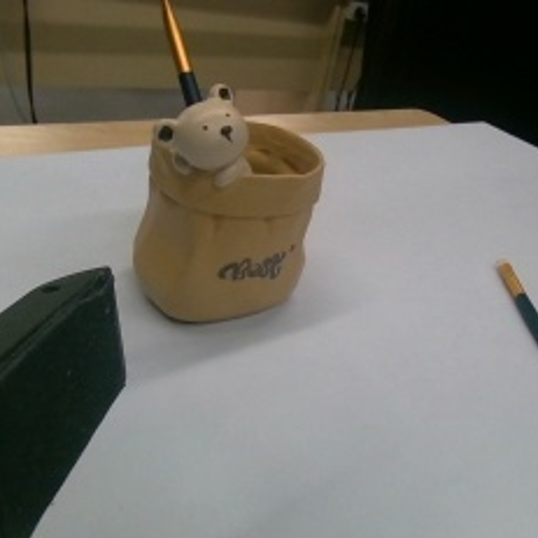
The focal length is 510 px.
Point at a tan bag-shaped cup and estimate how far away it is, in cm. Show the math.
Pixel: (222, 236)
Edge pixels: (147, 209), (303, 236)
Span in the image = √((303 − 147)² + (236 − 209)²) = 158 px
True span ≈ 7.1 cm
Depth = focal length × true span ÷ span in the image = 510 × 7.1 ÷ 158 = 22.9 cm
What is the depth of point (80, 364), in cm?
7.8
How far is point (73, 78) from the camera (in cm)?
141.3
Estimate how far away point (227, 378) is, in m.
0.22
